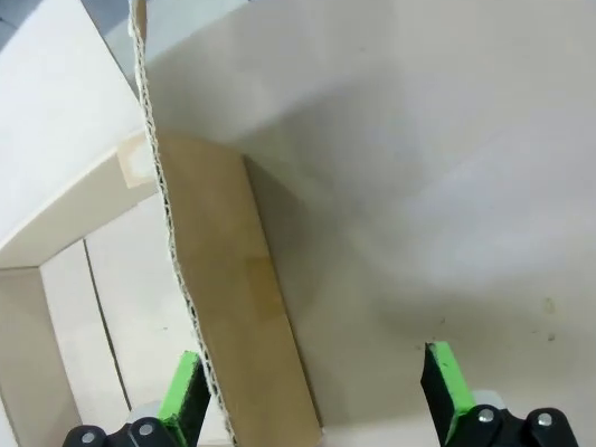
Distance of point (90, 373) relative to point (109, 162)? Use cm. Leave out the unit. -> 29.5
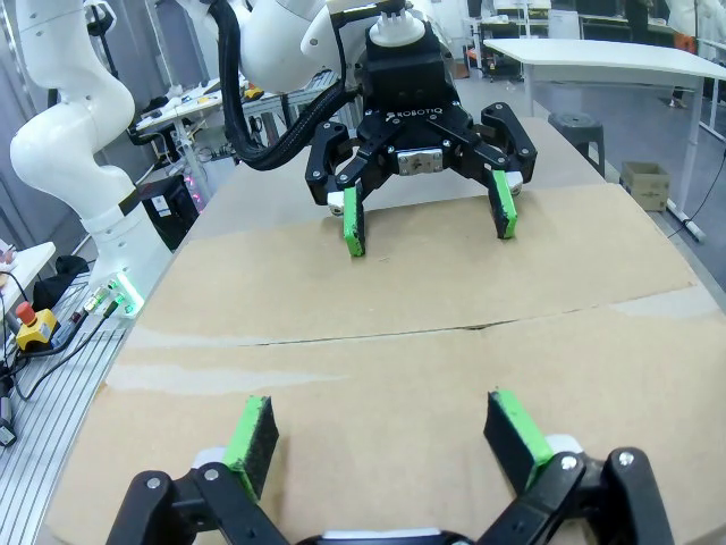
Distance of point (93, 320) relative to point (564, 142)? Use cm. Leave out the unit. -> 88.7
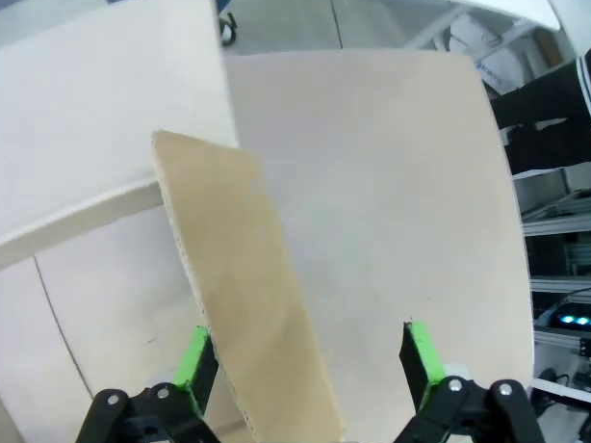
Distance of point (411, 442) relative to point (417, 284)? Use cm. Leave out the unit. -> 35.9
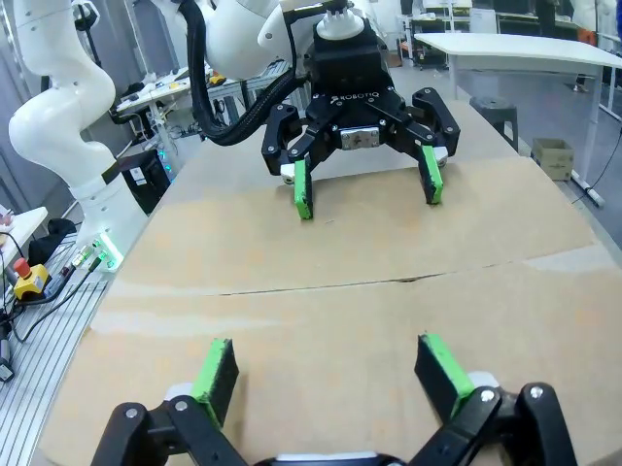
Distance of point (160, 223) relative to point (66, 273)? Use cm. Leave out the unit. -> 60.3
